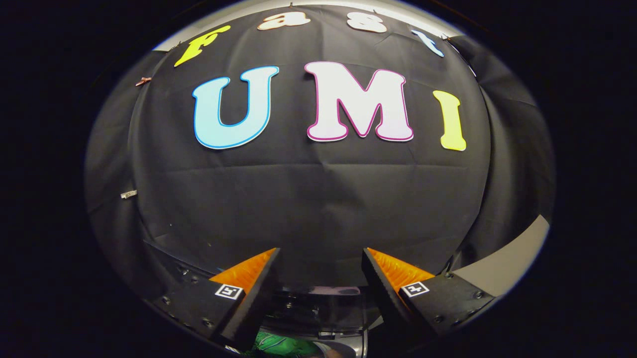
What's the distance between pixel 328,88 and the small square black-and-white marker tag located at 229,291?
54.2cm.
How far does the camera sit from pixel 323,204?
50.5cm.
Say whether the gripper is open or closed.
It is open.
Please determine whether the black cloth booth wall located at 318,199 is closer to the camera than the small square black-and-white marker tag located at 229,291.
Nope.
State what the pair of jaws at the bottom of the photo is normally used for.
They are normally used for grasping and holding objects.
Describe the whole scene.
A round fisheye view shows black cloth with colourful letters on it spelling "Fast UMI". At the bottom are two black gripper fingers with orange parts and small black-and-white markers. Something green and shiny is partly visible at the lower edge.
